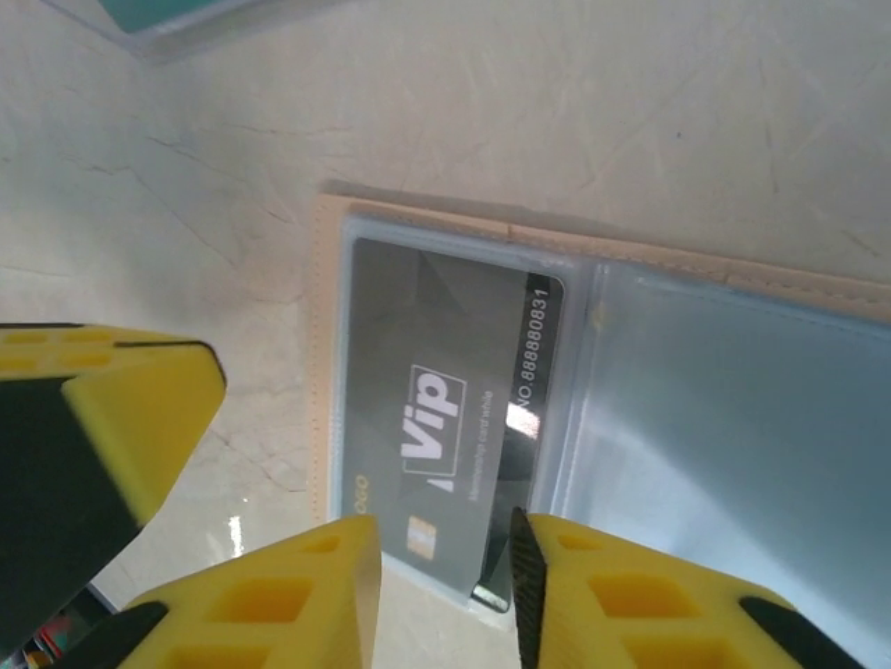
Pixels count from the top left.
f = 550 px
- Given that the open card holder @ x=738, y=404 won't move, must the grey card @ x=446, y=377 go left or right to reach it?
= right
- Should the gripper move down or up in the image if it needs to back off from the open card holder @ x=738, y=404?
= down
